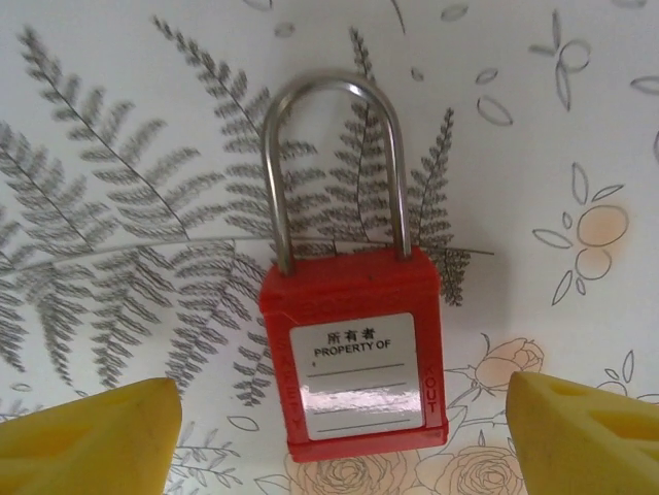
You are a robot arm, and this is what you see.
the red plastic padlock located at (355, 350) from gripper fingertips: 1.3 centimeters
